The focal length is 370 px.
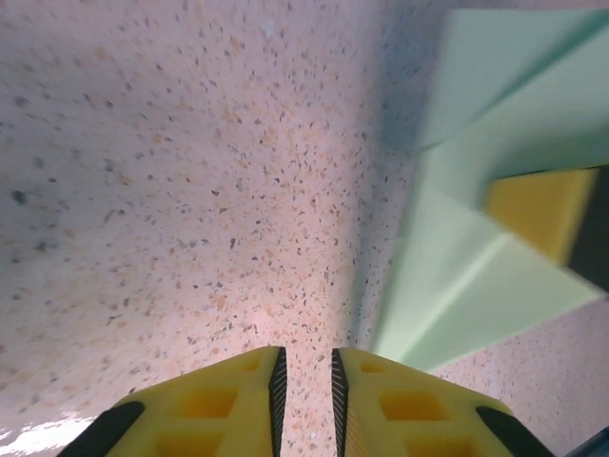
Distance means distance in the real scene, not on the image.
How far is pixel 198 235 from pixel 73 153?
5.1 centimetres

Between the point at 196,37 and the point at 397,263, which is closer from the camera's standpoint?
the point at 196,37

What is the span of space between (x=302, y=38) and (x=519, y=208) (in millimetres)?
124

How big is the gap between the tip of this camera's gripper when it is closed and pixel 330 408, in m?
0.117

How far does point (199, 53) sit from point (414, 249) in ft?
0.411

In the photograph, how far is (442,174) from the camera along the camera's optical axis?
16.8 centimetres

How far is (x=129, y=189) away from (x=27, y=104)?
3.8 centimetres

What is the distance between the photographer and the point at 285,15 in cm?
17.1

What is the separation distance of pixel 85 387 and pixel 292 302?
88mm

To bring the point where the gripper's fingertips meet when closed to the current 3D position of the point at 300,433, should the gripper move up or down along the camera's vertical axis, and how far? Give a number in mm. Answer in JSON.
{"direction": "down", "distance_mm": 67}

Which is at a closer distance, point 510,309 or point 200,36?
point 200,36

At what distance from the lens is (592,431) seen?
0.483m

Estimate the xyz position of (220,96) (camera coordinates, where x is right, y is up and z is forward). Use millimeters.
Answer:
(-35, 54, 151)

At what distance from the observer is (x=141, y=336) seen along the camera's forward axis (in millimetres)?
134

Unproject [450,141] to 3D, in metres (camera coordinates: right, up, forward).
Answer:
(0.066, 0.039, 0.167)

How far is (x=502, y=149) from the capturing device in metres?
0.162

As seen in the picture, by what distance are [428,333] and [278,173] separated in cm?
10.6

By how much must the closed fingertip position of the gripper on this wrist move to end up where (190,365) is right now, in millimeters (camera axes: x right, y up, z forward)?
(-46, -20, 52)

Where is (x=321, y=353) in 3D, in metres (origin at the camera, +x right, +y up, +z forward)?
(0.008, -0.064, 0.188)

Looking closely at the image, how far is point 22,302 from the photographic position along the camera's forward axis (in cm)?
11.2

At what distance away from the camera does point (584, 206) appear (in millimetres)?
126

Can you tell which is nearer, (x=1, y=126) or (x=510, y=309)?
(x=1, y=126)

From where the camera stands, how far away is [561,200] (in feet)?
0.427

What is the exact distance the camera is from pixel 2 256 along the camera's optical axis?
109 millimetres

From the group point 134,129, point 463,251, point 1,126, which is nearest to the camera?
point 1,126

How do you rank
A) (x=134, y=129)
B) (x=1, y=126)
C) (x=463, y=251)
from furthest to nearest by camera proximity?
(x=463, y=251) → (x=134, y=129) → (x=1, y=126)

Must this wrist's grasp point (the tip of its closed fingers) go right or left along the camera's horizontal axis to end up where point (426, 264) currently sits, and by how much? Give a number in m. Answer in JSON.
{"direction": "right", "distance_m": 0.056}
